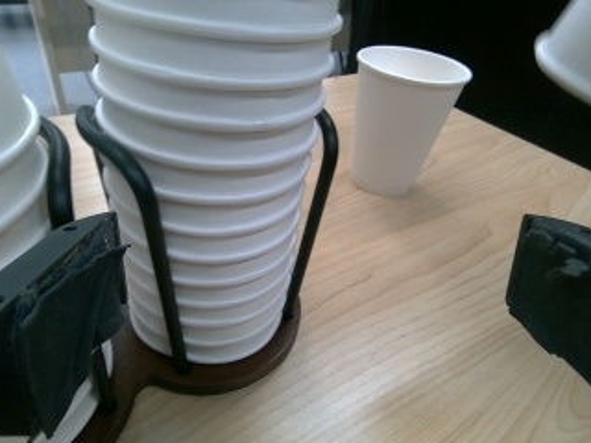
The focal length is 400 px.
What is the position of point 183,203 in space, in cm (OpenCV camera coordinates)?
(-4.0, -0.6, 14.1)

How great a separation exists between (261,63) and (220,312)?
111 mm

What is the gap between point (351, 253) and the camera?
30.1cm

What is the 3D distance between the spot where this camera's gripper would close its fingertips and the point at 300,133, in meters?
0.047

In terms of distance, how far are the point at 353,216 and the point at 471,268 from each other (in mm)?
97

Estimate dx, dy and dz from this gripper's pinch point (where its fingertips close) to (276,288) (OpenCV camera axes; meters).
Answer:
(-0.013, 0.030, 0.080)

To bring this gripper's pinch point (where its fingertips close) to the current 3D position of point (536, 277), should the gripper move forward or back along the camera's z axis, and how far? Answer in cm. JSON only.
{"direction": "back", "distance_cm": 2.6}

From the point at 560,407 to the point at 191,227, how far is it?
0.716 ft

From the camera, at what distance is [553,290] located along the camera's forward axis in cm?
8.3

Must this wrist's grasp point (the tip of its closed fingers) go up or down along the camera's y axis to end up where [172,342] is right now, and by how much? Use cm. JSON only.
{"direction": "down", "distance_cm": 5.4}

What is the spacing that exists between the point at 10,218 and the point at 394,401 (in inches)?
7.59

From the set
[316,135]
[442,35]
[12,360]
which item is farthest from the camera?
[442,35]

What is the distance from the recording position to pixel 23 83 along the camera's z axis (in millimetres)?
2041

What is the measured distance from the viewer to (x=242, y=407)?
0.199 meters

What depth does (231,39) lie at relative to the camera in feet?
0.357

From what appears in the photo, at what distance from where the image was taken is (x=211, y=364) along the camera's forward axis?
0.203m

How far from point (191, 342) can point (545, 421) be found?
18.7cm

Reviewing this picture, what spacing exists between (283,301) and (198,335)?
49 mm

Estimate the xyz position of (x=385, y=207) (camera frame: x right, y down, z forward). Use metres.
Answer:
(0.077, -0.012, 0.353)

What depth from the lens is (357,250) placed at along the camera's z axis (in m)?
0.304

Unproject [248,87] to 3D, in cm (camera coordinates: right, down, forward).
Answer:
(-1.4, -4.0, 11.8)

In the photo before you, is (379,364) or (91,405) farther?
(379,364)

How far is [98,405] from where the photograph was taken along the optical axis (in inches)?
6.83

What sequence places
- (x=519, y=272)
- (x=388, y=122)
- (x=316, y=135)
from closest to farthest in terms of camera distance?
1. (x=519, y=272)
2. (x=316, y=135)
3. (x=388, y=122)

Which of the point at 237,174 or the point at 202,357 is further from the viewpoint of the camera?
the point at 202,357

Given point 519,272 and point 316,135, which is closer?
point 519,272

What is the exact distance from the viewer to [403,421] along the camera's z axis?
0.667ft
